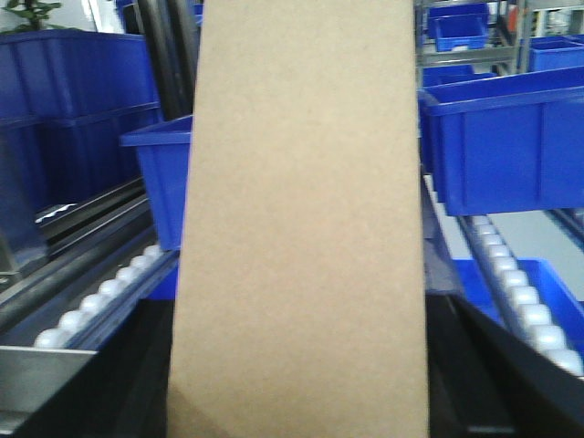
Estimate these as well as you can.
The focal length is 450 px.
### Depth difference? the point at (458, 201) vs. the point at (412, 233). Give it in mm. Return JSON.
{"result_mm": 599}

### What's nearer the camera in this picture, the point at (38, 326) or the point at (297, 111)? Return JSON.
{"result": "point at (297, 111)"}

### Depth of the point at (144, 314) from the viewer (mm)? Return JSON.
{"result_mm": 103}

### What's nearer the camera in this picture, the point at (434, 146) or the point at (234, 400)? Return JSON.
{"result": "point at (234, 400)"}

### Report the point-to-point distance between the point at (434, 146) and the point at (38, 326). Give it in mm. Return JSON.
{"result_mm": 585}

